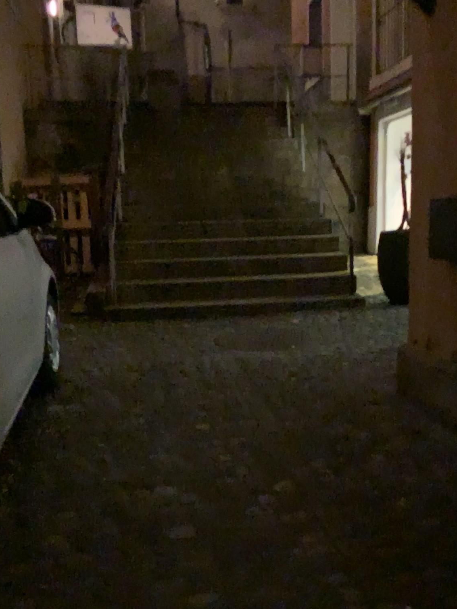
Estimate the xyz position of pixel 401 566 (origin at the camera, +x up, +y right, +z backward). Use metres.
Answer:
(-0.83, 0.55, -2.02)

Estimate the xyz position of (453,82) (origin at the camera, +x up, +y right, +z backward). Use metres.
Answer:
(1.02, 1.03, -2.90)

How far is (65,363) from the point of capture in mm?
4175

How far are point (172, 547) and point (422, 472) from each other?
1.09 metres

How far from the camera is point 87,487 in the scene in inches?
102

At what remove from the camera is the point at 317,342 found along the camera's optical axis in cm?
450

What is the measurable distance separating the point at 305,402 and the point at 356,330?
153cm

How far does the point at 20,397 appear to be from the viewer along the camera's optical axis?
2.97 m

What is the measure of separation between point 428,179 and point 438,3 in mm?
810

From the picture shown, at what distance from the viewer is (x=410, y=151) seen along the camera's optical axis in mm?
3349

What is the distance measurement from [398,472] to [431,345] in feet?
2.70

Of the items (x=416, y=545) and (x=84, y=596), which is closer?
(x=84, y=596)

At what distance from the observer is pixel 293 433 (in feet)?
9.95

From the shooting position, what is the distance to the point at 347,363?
3.99 m

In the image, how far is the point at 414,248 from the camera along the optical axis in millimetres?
3372

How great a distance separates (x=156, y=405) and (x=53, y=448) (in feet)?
2.05

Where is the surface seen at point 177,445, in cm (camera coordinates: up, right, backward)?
(-65, -23, -295)

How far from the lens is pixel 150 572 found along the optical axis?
2039 mm

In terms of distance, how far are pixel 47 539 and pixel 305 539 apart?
0.90m
